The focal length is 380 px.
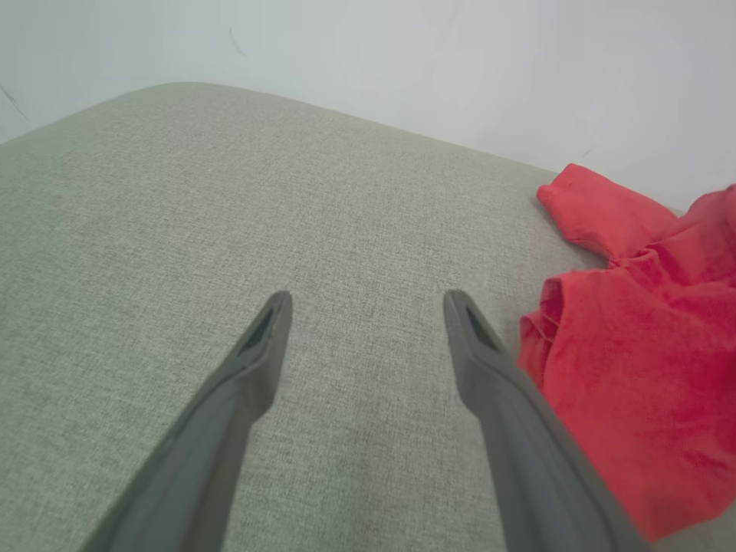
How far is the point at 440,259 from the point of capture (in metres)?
0.24

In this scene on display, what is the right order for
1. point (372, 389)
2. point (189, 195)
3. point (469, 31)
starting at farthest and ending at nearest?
1. point (469, 31)
2. point (189, 195)
3. point (372, 389)

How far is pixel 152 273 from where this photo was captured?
0.20 meters

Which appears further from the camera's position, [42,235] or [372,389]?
[42,235]

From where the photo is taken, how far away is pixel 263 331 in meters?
0.09

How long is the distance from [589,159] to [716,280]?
0.45 m

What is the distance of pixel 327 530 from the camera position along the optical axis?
137 mm

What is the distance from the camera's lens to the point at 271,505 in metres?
0.14

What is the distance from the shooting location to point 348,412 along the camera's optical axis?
0.16 metres

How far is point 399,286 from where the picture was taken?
218 mm

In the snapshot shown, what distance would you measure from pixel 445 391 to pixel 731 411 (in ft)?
0.48

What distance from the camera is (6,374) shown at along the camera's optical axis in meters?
0.15

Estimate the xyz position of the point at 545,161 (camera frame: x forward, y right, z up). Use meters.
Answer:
(0.620, 0.295, 0.191)

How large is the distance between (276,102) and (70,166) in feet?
0.78

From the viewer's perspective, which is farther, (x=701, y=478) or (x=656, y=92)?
(x=656, y=92)

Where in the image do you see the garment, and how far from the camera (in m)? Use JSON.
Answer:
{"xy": [678, 346], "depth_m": 0.194}

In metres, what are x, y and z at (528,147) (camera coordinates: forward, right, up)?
(0.613, 0.263, 0.211)

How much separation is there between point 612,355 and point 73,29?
850mm
